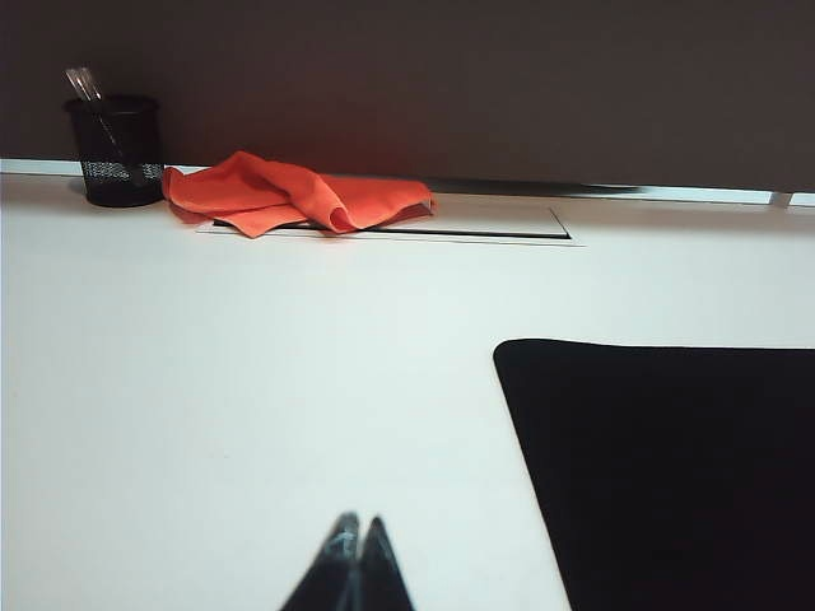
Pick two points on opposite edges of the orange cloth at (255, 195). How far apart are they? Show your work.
Real size ~ 25.5 cm
Opposite edges: (164, 180), (400, 220)
Size in pixels = sqrt((400 - 164)**2 + (220 - 180)**2) = 239 px
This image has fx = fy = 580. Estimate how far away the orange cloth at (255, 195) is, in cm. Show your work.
Distance from the camera = focal length * real size / size in pixels = 580 * 25.5 / 239 = 61.9 cm
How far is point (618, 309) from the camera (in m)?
0.487
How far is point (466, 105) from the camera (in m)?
0.659
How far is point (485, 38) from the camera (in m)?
0.622
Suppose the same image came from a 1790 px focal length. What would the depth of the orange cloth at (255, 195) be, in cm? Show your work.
Distance from the camera = focal length * real size / size in pixels = 1790 * 25.5 / 239 = 191.0 cm
